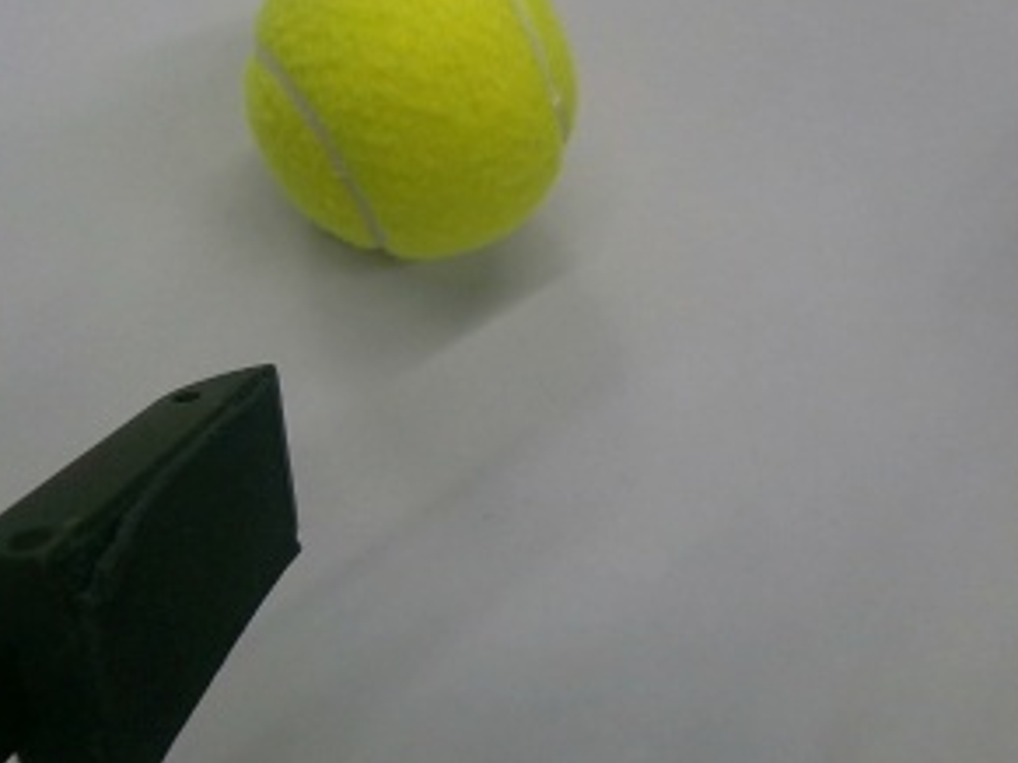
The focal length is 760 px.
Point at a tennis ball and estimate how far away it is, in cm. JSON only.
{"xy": [407, 71], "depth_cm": 13.1}
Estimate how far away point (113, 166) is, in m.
0.169
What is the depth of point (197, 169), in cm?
17.5
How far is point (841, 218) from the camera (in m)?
0.235
